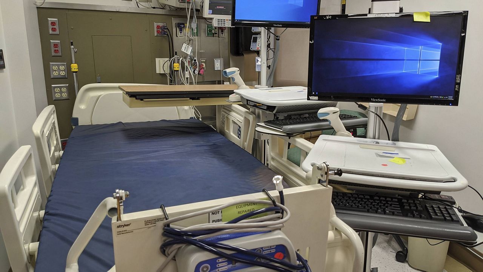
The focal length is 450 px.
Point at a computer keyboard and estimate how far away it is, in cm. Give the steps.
Pixel: (394, 206)
Opposite edges: (332, 199), (458, 216)
Span in the image = sqrt((458 - 332)^2 + (216 - 199)^2) = 127 px
Physical span ≈ 37.9 cm
Depth = focal length * physical span / span in the image = 450 * 37.9 / 127 = 134.3 cm
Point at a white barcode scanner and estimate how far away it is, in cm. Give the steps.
Pixel: (334, 120)
Opposite edges: (322, 108), (348, 136)
Span in the image = sqrt((348 - 322)^2 + (136 - 108)^2) = 38 px
Physical span ≈ 14.2 cm
Depth = focal length * physical span / span in the image = 450 * 14.2 / 38 = 168.2 cm
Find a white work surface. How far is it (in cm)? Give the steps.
Pixel: (381, 165)
Opposite edges: (310, 151), (465, 179)
Span in the image = sqrt((465 - 310)^2 + (179 - 151)^2) = 158 px
Physical span ≈ 48.7 cm
Depth = focal length * physical span / span in the image = 450 * 48.7 / 158 = 138.7 cm
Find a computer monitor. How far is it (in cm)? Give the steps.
Pixel: (387, 57)
Opposite edges: (309, 60), (462, 56)
Span in the image = sqrt((462 - 309)^2 + (60 - 56)^2) = 153 px
Physical span ≈ 51.0 cm
Depth = focal length * physical span / span in the image = 450 * 51.0 / 153 = 150.0 cm
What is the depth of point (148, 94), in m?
2.25
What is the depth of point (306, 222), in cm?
103.0
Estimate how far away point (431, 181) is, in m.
1.27
